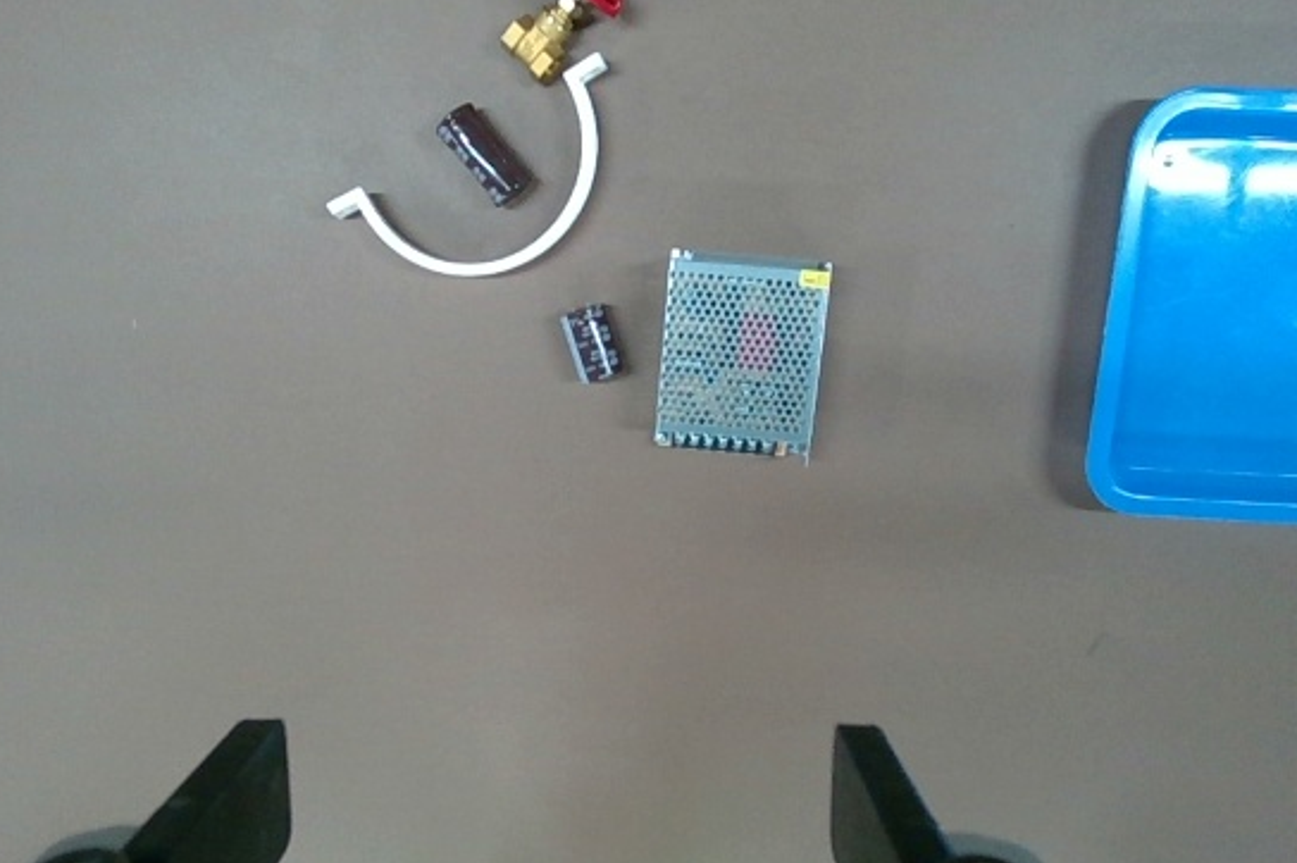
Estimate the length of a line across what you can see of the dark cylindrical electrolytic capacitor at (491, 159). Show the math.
True size ≈ 6.7 cm
Edges: (451, 112), (522, 196)
Size in pixels = √((522 − 451)² + (196 − 112)²) = 110 px
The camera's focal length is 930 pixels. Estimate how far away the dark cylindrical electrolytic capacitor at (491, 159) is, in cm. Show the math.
Depth = focal length × true size / size in pixels = 930 × 6.7 / 110 = 56.6 cm
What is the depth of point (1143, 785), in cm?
66.0
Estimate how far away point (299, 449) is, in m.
0.645
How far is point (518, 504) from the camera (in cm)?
64.4
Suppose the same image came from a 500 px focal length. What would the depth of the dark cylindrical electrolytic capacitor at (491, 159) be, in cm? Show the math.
Depth = focal length × true size / size in pixels = 500 × 6.7 / 110 = 30.5 cm
